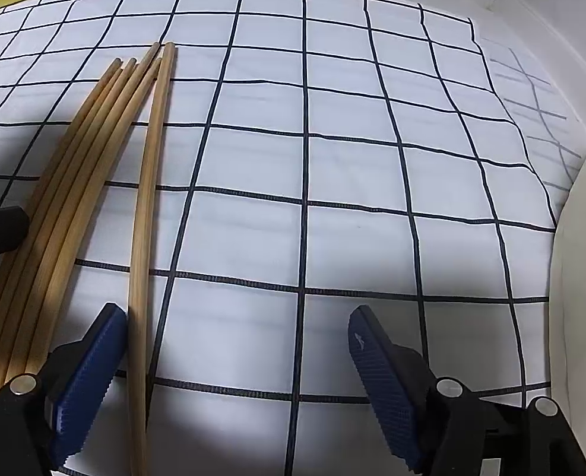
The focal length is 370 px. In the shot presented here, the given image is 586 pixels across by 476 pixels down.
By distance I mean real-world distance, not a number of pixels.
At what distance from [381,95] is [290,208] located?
97mm

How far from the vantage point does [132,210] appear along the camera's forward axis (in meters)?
0.14

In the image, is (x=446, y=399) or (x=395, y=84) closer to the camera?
(x=446, y=399)

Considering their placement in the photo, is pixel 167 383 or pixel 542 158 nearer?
pixel 167 383

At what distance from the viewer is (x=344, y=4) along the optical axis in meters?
0.23

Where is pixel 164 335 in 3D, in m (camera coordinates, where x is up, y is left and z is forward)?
(-0.033, 0.042, 0.112)

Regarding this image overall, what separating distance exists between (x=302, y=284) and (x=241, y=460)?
0.06m

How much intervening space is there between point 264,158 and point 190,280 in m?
0.06

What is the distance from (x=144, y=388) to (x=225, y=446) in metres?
0.03

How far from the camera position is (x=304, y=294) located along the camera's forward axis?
5.04 inches

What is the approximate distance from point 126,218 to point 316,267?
0.250 feet

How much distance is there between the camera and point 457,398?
0.07 m

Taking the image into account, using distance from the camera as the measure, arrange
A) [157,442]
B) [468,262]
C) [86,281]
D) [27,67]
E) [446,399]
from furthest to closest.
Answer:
[27,67] > [468,262] > [86,281] > [157,442] > [446,399]

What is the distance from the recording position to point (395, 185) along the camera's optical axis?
15.8 centimetres

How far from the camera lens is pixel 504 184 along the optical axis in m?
0.17

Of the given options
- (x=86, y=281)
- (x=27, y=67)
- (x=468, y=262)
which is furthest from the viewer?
(x=27, y=67)

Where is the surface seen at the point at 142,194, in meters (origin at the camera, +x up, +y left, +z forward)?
(0.017, 0.060, 0.136)

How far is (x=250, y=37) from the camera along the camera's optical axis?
8.16 inches

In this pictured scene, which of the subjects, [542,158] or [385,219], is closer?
[385,219]

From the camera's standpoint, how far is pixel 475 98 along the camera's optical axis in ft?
0.68

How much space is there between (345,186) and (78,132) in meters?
0.13

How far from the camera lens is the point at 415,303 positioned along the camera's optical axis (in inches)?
5.18

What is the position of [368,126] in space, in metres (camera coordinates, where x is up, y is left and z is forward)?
(0.056, -0.039, 0.176)
